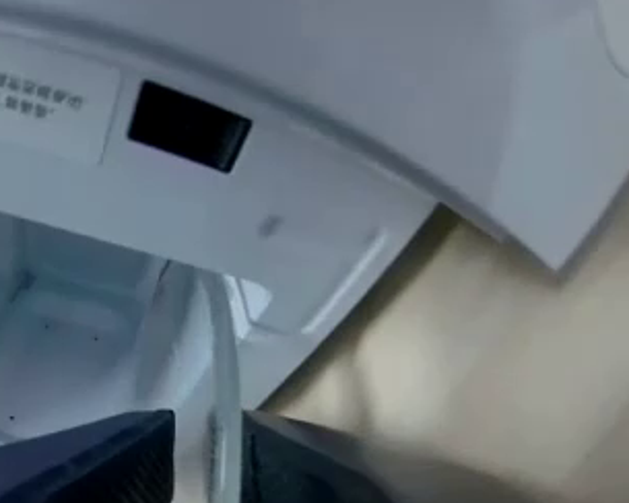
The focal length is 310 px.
the surface at (44,264) depth from viewpoint ... 30.0 cm
the surface at (116,328) depth from viewpoint ... 34.0 cm
the surface at (79,374) depth from viewpoint ... 26.9 cm
the surface at (102,322) depth from viewpoint ... 33.3 cm
the surface at (25,357) depth from viewpoint ... 23.3 cm
the surface at (11,427) depth from viewpoint ... 17.8 cm
depth to the surface at (11,299) ... 25.4 cm
est. distance the surface at (11,299) to the surface at (102,322) ... 12.3 cm
